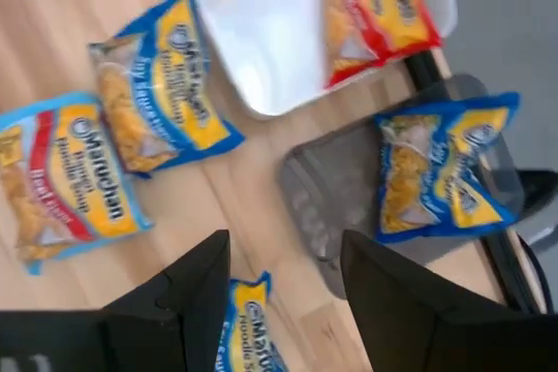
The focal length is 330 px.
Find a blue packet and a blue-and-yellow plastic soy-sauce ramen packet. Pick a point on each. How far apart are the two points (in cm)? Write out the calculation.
Blue packet: at (438, 203), depth ≈ 29.3 cm
Blue-and-yellow plastic soy-sauce ramen packet: at (169, 129), depth ≈ 28.2 cm
Difference in the image plane ≈ 24.3 cm
Depth difference = 29.3 - 28.2 = 1.1 cm
Distance = sqrt(difference in the image plane^2 + depth difference^2) = sqrt(24.3^2 + 1.1^2) = 24.3 cm
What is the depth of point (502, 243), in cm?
37.2
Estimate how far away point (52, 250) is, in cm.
29.7
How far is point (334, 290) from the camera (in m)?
0.358
